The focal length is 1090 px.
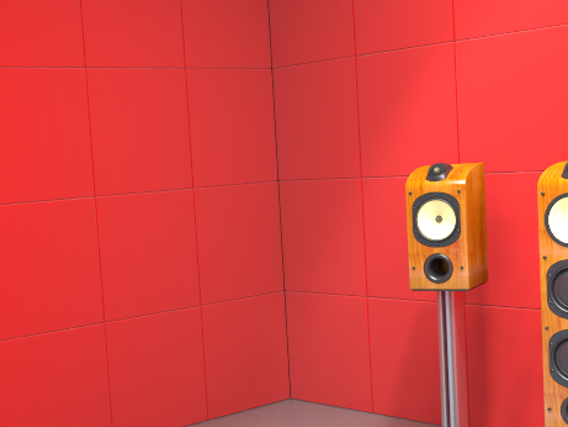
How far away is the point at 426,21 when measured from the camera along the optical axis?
4.29m

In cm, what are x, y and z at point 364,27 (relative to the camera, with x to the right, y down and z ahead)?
(32, -75, 452)

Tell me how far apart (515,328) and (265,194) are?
1.34m

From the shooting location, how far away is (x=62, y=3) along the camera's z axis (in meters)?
4.16

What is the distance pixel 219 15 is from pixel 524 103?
1408 millimetres

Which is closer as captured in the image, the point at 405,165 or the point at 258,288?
the point at 405,165

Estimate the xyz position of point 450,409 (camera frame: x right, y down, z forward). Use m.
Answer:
(0.56, 0.66, 3.71)

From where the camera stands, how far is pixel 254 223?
4.85 meters

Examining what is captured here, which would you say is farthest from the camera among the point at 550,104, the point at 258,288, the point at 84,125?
the point at 258,288

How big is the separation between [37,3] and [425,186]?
162cm

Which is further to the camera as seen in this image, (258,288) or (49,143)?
(258,288)

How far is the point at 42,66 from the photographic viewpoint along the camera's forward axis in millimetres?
4098

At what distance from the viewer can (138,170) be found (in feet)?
14.5

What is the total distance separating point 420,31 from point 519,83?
1.62 ft

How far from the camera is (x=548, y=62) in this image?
3.93 m

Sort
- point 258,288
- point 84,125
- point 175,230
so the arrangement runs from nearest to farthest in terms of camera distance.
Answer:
point 84,125, point 175,230, point 258,288

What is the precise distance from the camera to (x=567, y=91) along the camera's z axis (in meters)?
3.88

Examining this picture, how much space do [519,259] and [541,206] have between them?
77cm

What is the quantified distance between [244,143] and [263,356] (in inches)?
37.4

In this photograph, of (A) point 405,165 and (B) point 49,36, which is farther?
(A) point 405,165

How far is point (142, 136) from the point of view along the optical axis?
4425 mm

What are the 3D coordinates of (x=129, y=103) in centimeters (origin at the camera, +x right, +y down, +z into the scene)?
(-62, -44, 438)

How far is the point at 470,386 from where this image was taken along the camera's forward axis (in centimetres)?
427
